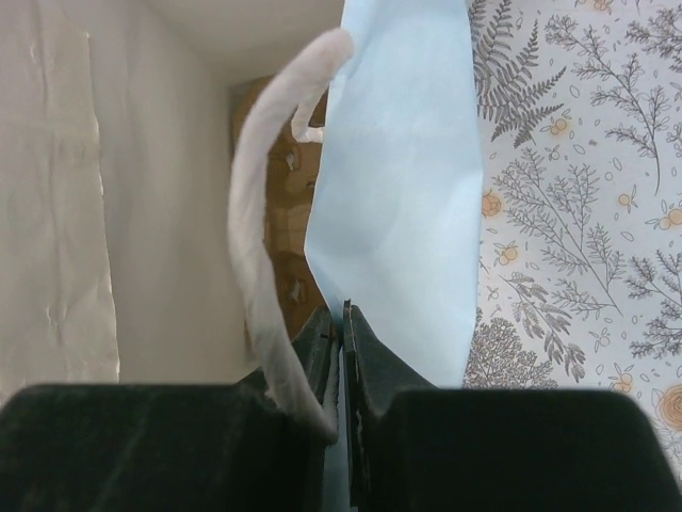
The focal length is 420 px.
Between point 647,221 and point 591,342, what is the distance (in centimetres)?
10.7

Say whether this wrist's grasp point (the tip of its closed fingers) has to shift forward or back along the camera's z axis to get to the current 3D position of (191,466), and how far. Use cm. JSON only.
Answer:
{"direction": "back", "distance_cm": 11.5}

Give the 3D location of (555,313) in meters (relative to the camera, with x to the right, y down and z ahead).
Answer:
(0.178, 0.043, 0.345)

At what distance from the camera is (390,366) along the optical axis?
0.091 meters

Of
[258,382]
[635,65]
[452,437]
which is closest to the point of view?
[452,437]

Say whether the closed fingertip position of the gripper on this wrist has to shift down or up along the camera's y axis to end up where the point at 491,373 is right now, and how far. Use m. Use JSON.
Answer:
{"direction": "down", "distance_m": 0.077}

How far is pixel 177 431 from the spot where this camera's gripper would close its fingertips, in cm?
11.7

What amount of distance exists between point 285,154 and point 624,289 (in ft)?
0.975

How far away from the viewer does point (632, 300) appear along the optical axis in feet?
1.108

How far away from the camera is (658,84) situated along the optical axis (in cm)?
32.1

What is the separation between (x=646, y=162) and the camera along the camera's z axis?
0.327m

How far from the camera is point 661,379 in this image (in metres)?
0.341

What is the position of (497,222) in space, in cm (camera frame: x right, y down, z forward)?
(12.8, -3.1, 34.3)

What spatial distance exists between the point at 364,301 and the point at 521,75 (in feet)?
0.903

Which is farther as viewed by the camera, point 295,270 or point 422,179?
point 295,270

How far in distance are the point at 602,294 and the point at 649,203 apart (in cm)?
8.1

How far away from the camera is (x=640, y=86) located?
1.057 ft

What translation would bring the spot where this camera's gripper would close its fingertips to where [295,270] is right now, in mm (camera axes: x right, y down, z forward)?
(-36, -11, 193)

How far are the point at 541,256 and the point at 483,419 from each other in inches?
13.60

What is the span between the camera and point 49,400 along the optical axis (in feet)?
0.110

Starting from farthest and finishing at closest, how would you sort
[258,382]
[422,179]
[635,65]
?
[635,65]
[422,179]
[258,382]

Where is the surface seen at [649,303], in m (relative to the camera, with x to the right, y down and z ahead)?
(0.251, 0.035, 0.337)

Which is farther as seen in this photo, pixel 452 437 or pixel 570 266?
pixel 570 266

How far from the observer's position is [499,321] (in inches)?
13.80

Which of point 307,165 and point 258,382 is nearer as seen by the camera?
point 258,382

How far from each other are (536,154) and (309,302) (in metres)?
0.219

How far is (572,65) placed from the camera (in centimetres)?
32.6
